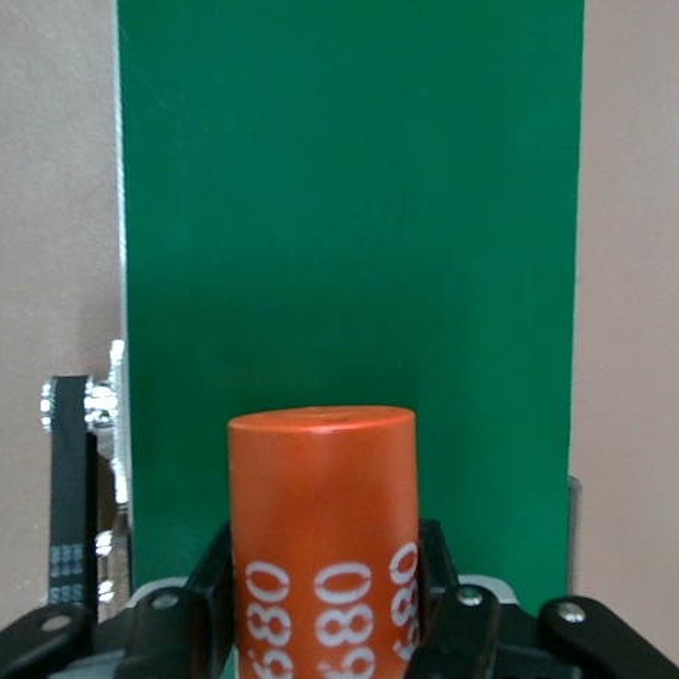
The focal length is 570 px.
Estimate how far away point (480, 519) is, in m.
0.194
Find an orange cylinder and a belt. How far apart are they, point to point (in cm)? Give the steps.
Orange cylinder: at (324, 518), depth ≈ 11.6 cm
Belt: at (348, 201), depth ≈ 17.3 cm
Gap across the image ≈ 7.9 cm
Depth gap = 17.3 − 11.6 = 5.7 cm
Straight-line distance = √(gap across the image² + depth gap²) = √(7.9² + 5.7²) = 9.7 cm
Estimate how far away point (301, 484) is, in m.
0.115
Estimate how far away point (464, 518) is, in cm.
19.3
